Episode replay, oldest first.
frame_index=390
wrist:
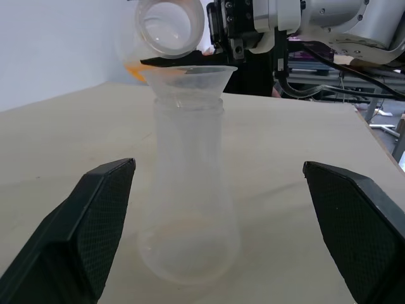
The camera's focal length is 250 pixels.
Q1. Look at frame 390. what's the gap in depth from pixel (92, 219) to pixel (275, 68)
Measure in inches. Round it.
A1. Approx. 6 inches.

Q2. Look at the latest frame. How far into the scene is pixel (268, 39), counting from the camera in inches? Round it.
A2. Approx. 9 inches.

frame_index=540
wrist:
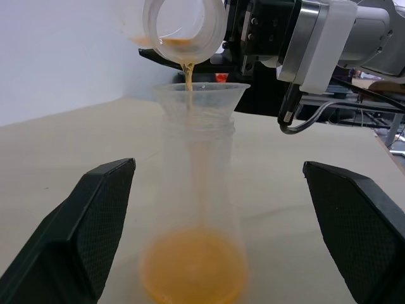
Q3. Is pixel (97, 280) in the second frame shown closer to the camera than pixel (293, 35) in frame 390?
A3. Yes.

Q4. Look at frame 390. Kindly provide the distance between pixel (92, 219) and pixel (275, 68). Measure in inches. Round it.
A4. Approx. 8 inches.

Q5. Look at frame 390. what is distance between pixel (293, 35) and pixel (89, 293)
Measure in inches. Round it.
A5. Approx. 9 inches.

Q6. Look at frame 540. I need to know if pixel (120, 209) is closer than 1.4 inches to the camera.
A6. No.

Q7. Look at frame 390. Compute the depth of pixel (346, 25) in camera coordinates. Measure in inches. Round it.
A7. Approx. 8 inches.

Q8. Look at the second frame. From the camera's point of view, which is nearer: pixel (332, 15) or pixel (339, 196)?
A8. Pixel (339, 196).

